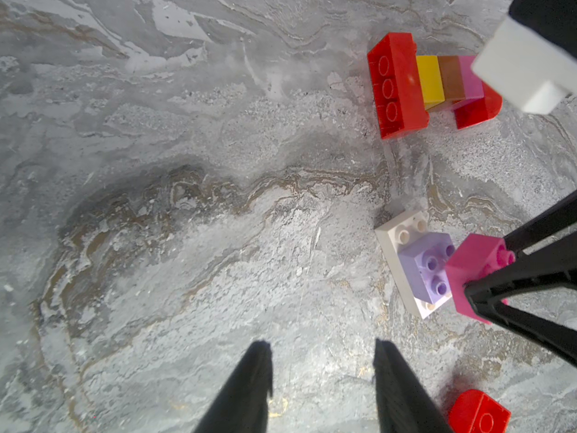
Prompt: Determine the lateral and vertical displacement of the end effector required to align it with the loose red brick in the gripper frame. (Unit: cm) No need to be exact. Write numbers in words.
Response: Right by eleven centimetres / down by sixteen centimetres.

Prompt: Tool tip moves 12 centimetres along its heading. Still short of the loose red brick afterwards?
Response: No.

